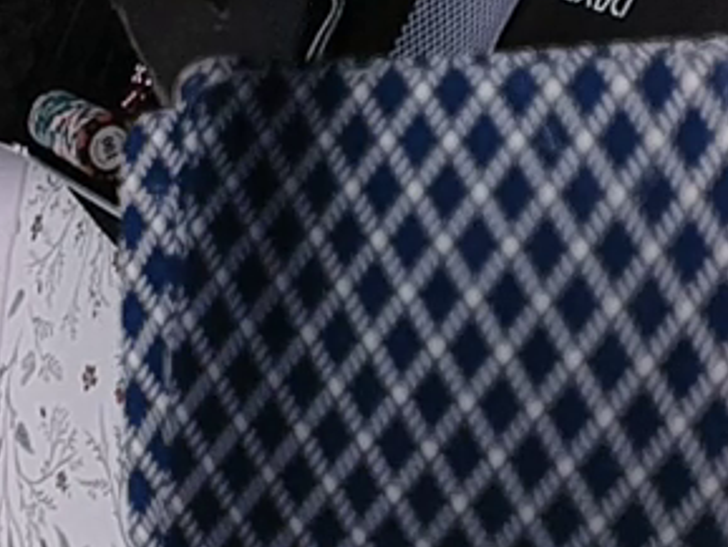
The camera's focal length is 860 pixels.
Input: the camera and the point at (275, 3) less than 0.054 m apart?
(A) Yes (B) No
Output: (B) No
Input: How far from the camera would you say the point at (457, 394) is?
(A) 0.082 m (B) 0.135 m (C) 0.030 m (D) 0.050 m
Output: (D) 0.050 m
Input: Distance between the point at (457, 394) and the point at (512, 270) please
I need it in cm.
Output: 0.8 cm
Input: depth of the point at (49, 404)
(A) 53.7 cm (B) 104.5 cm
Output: (A) 53.7 cm
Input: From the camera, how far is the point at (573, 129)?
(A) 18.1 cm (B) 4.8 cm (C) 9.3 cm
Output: (B) 4.8 cm
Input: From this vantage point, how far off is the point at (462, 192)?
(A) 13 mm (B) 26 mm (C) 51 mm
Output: (C) 51 mm
